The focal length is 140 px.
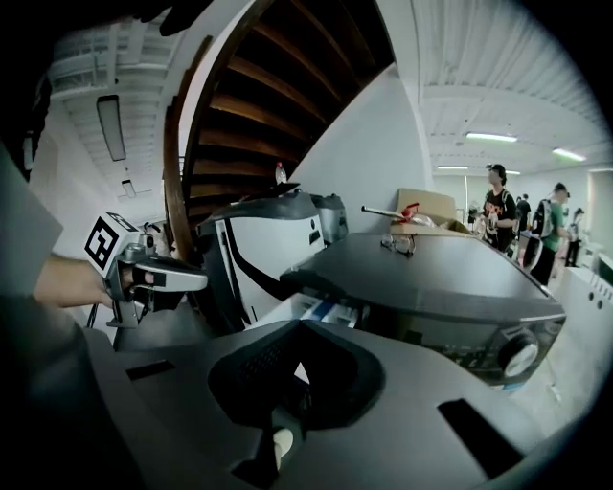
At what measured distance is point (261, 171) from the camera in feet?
4.84

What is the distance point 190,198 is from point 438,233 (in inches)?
75.21

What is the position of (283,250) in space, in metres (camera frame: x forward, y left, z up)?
(0.579, 0.089, -0.013)

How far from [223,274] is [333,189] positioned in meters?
1.44

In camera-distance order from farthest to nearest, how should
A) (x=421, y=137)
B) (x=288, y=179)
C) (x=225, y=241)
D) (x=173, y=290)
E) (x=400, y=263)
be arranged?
(x=288, y=179)
(x=421, y=137)
(x=225, y=241)
(x=400, y=263)
(x=173, y=290)

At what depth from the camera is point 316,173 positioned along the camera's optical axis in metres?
1.63

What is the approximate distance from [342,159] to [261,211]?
1353 mm

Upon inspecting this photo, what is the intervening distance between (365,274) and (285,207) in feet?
1.38

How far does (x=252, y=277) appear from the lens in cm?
61.6

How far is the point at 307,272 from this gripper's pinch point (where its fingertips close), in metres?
0.24

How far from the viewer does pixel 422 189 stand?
1.15m

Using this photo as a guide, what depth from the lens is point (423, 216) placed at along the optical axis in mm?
781

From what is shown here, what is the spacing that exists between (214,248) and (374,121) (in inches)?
71.67

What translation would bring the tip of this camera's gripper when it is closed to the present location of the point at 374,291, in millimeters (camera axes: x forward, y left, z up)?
(125, -127, -24)

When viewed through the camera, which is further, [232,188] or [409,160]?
[232,188]

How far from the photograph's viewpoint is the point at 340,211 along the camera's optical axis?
4.244ft

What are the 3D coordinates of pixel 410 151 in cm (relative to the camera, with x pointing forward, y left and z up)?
(108.8, -103.9, 94.3)

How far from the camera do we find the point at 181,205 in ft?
3.50

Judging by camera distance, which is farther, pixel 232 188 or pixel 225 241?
pixel 232 188

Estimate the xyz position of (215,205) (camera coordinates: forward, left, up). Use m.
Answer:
(1.491, 1.045, 0.486)

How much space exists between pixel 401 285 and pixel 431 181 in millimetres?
1547

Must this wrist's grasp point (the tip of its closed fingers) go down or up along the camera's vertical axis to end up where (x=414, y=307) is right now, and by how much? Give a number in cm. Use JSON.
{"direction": "down", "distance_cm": 3.4}

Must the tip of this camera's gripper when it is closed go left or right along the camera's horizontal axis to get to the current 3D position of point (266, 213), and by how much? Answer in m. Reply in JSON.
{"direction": "left", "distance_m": 0.143}

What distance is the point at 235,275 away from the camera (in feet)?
2.14

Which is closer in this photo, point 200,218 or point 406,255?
point 406,255

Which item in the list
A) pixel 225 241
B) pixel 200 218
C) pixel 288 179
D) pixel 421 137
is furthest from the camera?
pixel 288 179

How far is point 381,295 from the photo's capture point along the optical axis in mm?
217
